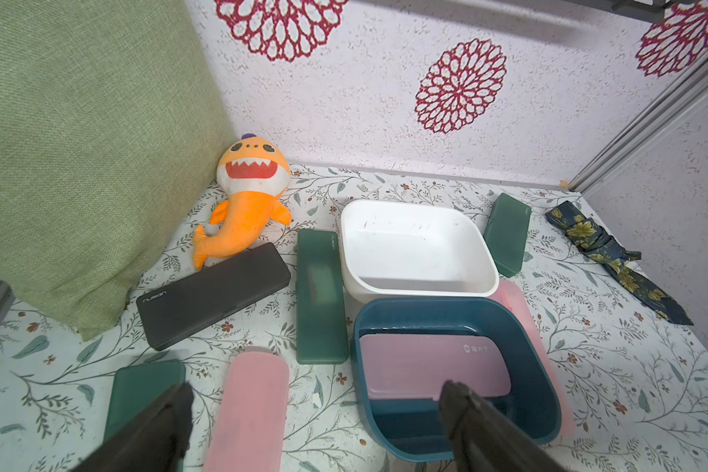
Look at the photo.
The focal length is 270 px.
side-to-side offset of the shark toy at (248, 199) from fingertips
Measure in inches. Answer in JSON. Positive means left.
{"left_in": 4.5}

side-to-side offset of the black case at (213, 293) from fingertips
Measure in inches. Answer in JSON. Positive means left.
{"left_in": 5.9}

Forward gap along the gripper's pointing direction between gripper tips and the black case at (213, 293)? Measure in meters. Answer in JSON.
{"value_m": 0.240}

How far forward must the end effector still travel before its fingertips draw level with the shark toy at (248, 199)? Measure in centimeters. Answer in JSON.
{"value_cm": 33.6}

